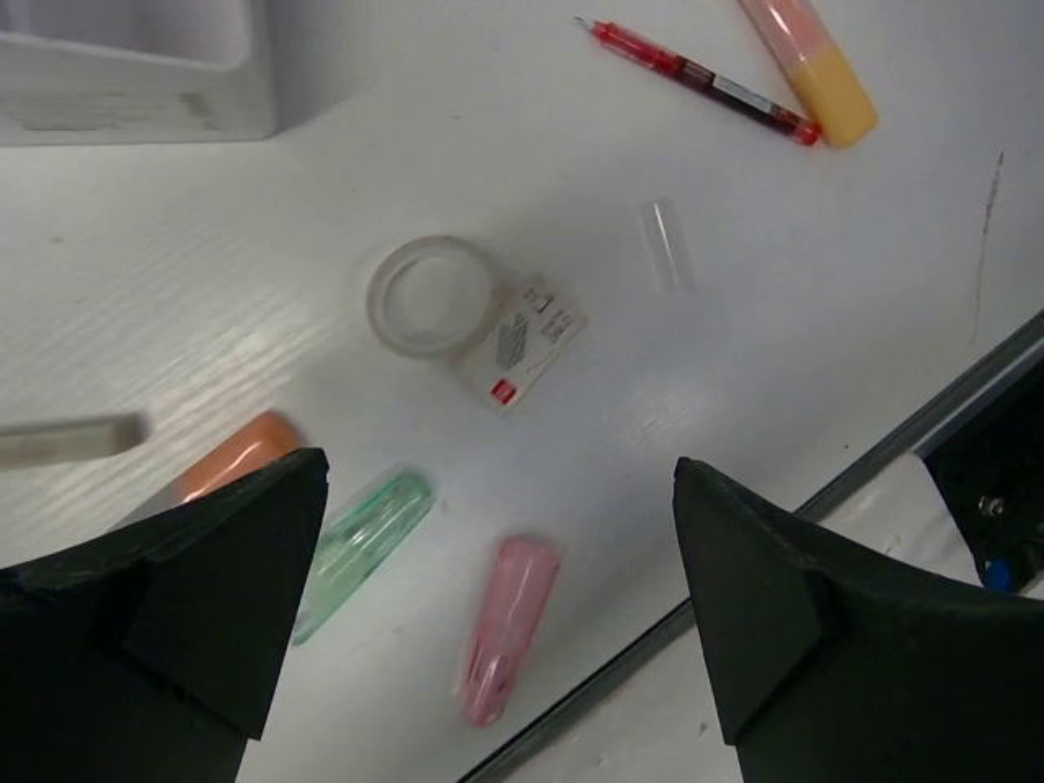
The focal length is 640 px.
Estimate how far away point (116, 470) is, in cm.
24.6
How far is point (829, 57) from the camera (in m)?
0.279
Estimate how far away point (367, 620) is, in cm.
27.4
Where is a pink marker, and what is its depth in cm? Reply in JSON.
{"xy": [527, 561], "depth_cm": 27.6}
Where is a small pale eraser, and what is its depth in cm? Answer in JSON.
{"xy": [542, 318], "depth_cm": 26.2}
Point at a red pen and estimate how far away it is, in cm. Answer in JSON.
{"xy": [617, 39], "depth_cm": 26.8}
